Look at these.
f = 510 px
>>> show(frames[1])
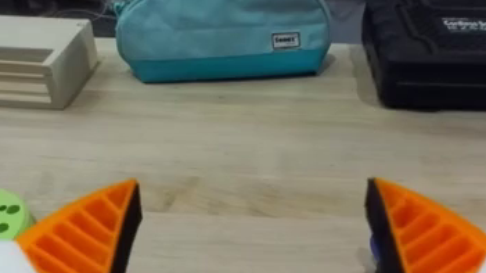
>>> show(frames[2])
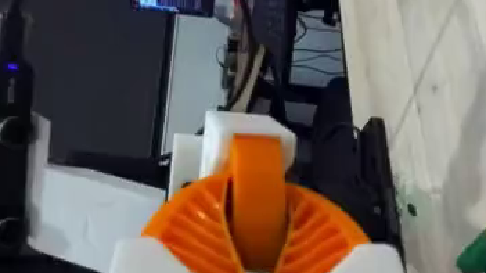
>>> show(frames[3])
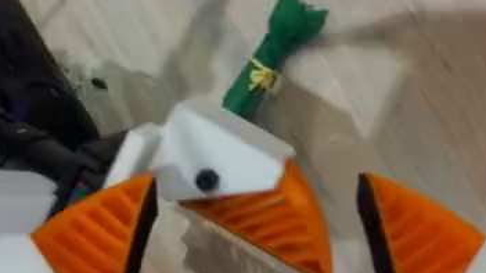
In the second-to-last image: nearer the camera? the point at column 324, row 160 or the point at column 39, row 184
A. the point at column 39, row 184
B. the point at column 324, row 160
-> A. the point at column 39, row 184
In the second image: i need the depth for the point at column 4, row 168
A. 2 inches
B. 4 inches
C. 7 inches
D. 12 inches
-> D. 12 inches
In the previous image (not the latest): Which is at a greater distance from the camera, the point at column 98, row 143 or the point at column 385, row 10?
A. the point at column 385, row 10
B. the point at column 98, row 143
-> B. the point at column 98, row 143
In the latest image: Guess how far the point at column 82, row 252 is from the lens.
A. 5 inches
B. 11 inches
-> A. 5 inches
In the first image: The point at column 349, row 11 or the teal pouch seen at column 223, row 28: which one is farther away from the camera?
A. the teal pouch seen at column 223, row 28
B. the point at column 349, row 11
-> B. the point at column 349, row 11
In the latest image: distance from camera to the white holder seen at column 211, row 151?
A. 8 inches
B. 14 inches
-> A. 8 inches
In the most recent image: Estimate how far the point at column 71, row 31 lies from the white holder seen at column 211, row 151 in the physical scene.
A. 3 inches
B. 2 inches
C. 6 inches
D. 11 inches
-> D. 11 inches
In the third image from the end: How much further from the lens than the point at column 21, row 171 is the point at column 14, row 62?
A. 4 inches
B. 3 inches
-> B. 3 inches
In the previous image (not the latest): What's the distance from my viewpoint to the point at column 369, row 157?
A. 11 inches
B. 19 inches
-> B. 19 inches
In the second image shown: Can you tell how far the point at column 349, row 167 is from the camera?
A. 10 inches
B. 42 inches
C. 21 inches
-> C. 21 inches
